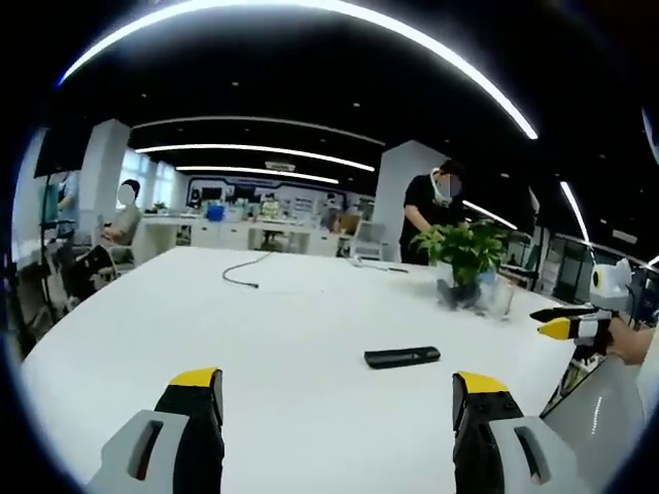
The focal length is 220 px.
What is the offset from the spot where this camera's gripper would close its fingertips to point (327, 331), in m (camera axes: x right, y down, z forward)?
(-0.025, 0.083, 0.303)

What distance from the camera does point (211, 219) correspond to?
2.735 m

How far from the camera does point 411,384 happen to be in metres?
0.293

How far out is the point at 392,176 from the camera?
128.47 inches

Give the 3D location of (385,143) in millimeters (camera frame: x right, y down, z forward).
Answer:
(773, -2161, 3359)

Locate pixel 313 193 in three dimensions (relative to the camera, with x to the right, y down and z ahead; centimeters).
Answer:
(-67.3, -172.0, 498.3)

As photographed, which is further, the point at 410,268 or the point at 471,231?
the point at 410,268

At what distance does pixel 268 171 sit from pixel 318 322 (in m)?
5.052

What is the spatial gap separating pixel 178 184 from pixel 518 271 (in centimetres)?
639.3

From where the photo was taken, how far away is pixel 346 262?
44.84 inches

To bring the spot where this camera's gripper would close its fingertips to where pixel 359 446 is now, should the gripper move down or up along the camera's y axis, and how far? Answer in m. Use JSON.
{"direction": "down", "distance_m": 0.146}

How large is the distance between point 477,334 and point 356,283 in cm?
45.9

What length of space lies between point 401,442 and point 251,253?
101.6 cm

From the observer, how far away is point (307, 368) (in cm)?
30.4

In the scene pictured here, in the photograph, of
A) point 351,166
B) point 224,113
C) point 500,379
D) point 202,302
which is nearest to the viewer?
point 500,379

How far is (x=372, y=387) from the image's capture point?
28.2cm

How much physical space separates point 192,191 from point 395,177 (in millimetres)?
4656

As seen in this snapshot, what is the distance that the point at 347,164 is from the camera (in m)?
4.718

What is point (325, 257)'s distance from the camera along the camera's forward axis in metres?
1.173

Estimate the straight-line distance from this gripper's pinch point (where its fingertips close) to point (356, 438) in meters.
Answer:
0.158

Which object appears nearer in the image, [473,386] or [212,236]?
[473,386]

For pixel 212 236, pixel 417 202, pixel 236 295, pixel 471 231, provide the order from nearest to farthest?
pixel 236 295 → pixel 471 231 → pixel 417 202 → pixel 212 236

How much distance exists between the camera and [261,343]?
34.6 centimetres

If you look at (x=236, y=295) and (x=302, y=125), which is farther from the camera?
(x=302, y=125)

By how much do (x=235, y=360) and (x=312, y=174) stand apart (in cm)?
519.6

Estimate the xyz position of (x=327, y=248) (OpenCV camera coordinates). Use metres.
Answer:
(-0.174, -0.221, 2.741)

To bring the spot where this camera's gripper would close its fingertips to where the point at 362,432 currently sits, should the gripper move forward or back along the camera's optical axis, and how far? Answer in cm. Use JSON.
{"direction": "forward", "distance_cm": 7.4}
